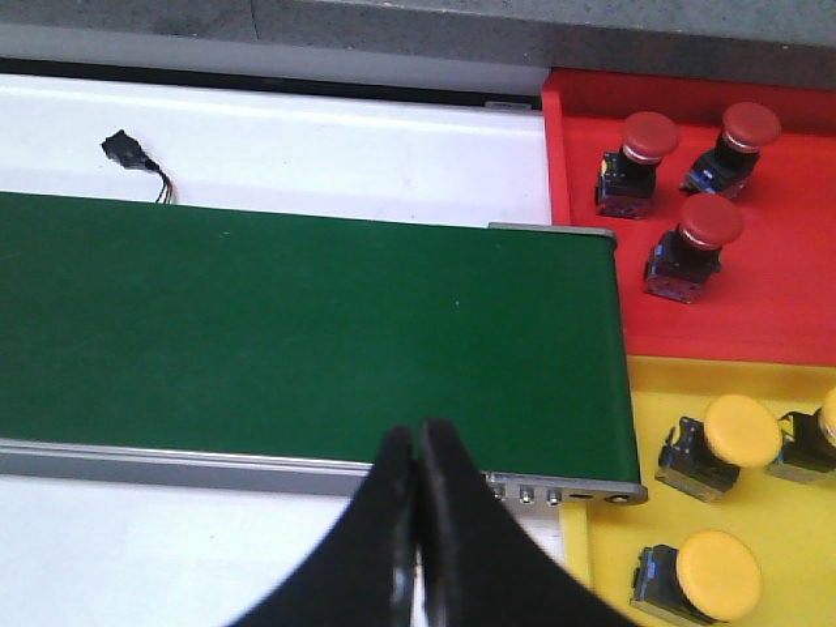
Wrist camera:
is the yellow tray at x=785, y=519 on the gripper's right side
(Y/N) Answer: Y.
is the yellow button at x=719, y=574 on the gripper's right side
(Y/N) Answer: Y.
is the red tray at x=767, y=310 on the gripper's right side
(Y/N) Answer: Y.
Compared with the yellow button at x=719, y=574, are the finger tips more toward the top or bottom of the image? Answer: Top.
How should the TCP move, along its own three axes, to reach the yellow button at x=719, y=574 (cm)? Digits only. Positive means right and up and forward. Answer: [13, -14, 12]
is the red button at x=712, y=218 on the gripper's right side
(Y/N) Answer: Y.
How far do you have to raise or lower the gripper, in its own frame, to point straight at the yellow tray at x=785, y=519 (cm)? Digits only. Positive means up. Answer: -18
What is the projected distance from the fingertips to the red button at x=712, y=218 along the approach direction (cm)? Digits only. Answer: 28
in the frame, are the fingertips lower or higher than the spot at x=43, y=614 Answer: Higher.
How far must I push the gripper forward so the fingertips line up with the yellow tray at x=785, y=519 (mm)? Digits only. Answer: 201
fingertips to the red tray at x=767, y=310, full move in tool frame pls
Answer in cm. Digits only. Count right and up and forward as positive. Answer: [24, -9, 31]
